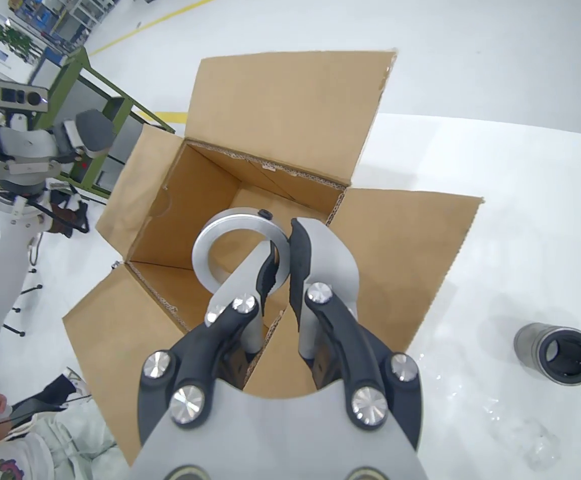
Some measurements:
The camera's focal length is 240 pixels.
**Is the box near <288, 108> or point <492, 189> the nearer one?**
The box near <288, 108>

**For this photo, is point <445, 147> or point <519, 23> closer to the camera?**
Point <445, 147>

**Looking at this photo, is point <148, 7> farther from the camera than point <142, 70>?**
Yes

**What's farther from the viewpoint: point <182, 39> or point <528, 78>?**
Point <182, 39>

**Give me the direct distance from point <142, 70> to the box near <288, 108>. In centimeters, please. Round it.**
332 cm

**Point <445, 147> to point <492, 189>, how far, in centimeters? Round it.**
9 cm

